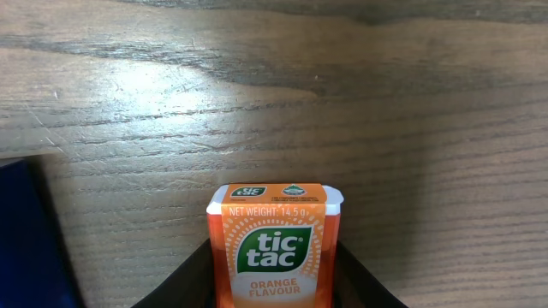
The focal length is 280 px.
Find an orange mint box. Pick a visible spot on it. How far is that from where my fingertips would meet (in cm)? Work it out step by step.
Where the fingertips would meet: at (268, 257), depth ≈ 9.6 cm
Orange mint box: at (272, 221), depth ≈ 7.3 cm
Forward = object depth - fingertip depth = 7.3 - 9.6 = -2.3 cm
Right of the fingertips ≈ 0.1 cm
Down from the fingertips ≈ -1.8 cm
Straight-line distance = √(forward² + right² + down²) = √((-2.3)² + 0.1² + (-1.8)²) = 2.9 cm
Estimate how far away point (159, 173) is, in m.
0.090
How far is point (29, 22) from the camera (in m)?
0.076
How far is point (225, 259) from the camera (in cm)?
7.7
